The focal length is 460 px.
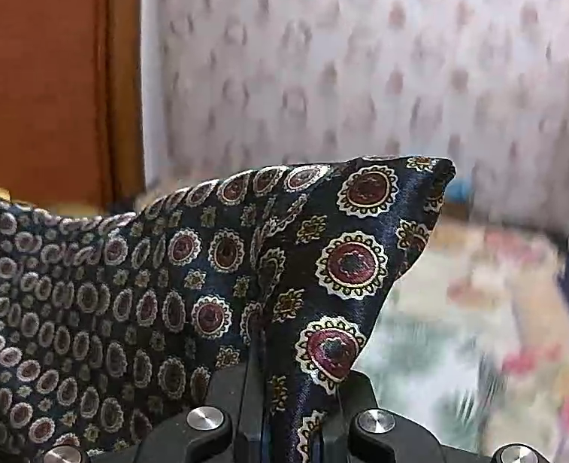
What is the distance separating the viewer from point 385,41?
2.01 meters

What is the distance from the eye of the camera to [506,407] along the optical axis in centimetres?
75.3

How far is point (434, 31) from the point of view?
192.3cm

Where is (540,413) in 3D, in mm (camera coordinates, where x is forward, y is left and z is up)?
(725, -477, -347)

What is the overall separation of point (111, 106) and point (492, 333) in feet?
4.53

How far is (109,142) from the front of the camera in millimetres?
1532

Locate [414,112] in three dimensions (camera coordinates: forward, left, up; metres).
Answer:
(2.091, -0.619, 0.560)

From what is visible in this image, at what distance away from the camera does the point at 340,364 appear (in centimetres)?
8.9

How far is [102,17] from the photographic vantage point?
4.403ft

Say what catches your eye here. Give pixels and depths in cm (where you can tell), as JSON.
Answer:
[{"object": "cloth", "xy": [118, 304]}, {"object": "flowered bed cover", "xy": [486, 312], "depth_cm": 106.5}]

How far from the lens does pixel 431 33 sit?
1933mm

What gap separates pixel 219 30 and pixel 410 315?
5.912 feet

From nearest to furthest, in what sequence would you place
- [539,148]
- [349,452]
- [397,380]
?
[349,452]
[397,380]
[539,148]

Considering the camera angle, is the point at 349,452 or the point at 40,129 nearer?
the point at 349,452

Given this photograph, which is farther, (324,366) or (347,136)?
(347,136)

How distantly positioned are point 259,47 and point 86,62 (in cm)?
106.6

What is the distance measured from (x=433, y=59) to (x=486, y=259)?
1100 mm

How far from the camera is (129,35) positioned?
6.913 feet
